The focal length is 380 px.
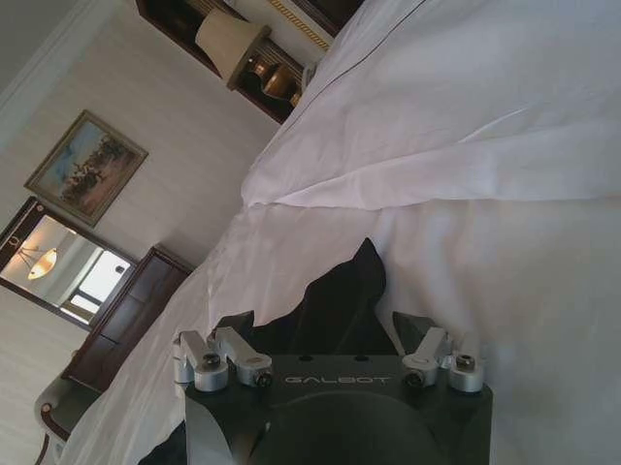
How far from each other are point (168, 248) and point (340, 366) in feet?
11.444

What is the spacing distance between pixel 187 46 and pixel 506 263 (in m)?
3.689

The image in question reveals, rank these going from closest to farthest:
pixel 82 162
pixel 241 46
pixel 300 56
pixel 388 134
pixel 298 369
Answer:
pixel 298 369 → pixel 388 134 → pixel 241 46 → pixel 300 56 → pixel 82 162

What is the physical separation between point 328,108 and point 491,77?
14.03 inches

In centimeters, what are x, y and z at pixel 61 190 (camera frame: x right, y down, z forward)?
(-203.5, -37.4, 313.1)

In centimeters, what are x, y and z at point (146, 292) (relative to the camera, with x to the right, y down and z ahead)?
(-122.8, 43.7, 290.0)

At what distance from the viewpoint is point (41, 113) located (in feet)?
10.093

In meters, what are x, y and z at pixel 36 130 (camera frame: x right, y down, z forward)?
(-2.202, -0.858, 3.069)

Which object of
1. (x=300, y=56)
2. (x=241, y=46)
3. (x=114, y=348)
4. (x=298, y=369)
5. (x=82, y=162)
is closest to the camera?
(x=298, y=369)

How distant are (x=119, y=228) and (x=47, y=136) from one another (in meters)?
0.933

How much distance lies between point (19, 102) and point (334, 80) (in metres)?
3.513

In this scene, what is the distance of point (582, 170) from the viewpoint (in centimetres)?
13.3

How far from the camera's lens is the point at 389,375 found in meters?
0.126

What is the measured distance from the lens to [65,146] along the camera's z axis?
3129 mm

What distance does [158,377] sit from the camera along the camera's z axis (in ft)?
2.092

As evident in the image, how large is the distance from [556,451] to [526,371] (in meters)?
0.025

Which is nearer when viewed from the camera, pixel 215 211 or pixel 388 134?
pixel 388 134

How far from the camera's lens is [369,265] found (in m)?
0.252

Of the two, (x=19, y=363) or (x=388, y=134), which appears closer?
(x=388, y=134)

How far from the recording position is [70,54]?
122.80 inches

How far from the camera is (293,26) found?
2.107 m

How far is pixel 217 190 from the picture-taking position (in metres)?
3.491

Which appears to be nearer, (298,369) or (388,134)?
(298,369)
